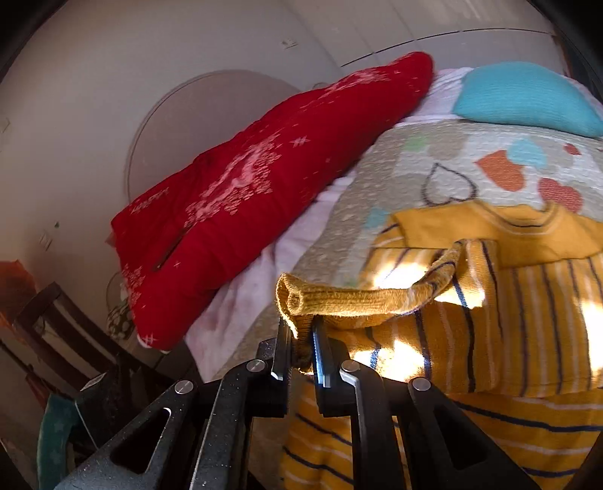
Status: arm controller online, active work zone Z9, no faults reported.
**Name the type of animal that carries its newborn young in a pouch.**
Marsupials, such as wombats and koalas, carry their newborn young in a pouch.

**Measured from the camera, is the red quilt at (241,196) farther than point (446,198)?**
Yes

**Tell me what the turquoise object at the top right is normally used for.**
It is a pillow, normally used to support the head while resting or sleeping.

**So how far away from us is point (268,179) in this picture?**
463 millimetres

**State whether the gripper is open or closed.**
The gripper is closed on a fold of striped fabric.

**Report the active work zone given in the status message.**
The active work zone is Z9.

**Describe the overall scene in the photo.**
A black gripper is at work over a bed in a room with pale walls. A yellow striped garment lies on a bedspread decorated with hearts, with a big red patterned bundle and a turquoise pillow further back. Part of a dark wooden chair is visible at the left.

